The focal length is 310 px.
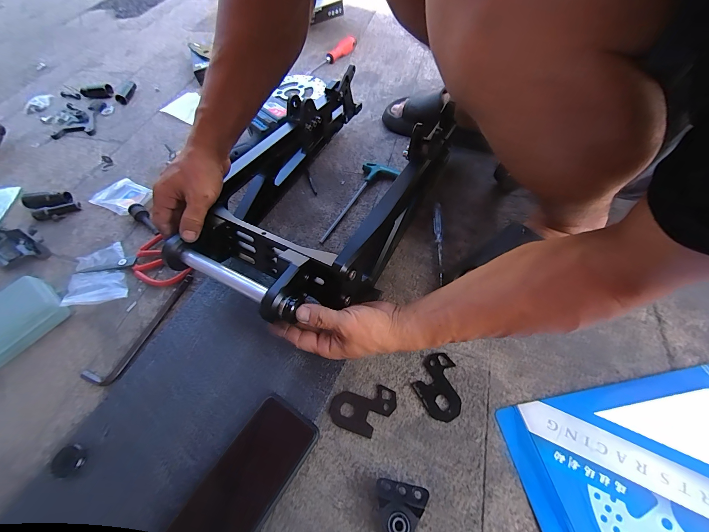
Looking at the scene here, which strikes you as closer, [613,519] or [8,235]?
[613,519]

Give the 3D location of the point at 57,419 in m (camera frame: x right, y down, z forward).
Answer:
(-0.361, 0.187, 0.378)

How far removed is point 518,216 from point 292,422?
0.45m

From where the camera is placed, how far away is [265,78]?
34.9cm

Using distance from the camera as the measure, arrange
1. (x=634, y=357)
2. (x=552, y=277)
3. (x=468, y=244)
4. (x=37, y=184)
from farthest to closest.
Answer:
(x=37, y=184) > (x=468, y=244) > (x=634, y=357) > (x=552, y=277)

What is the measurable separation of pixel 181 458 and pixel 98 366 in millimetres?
180

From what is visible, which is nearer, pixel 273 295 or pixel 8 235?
pixel 273 295

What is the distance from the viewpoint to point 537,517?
0.977 ft

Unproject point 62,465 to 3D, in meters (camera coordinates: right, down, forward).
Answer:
(-0.313, 0.214, 0.332)

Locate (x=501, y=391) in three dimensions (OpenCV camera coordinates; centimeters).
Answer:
(17.2, 14.6, 36.3)

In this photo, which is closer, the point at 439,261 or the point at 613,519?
the point at 613,519

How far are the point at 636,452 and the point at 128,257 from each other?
2.324ft

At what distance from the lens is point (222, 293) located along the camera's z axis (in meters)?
0.45

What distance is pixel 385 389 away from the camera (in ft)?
1.22

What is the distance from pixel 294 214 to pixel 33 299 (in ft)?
1.26

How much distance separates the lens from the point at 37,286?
441 millimetres

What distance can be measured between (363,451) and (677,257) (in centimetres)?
32.0

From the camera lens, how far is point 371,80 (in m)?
0.77

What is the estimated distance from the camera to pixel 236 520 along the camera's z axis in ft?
0.99

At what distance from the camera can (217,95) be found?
0.34 metres

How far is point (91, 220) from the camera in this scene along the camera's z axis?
556 millimetres

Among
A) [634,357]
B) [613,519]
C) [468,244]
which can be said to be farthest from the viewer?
[468,244]

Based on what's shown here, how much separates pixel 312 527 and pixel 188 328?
280 mm
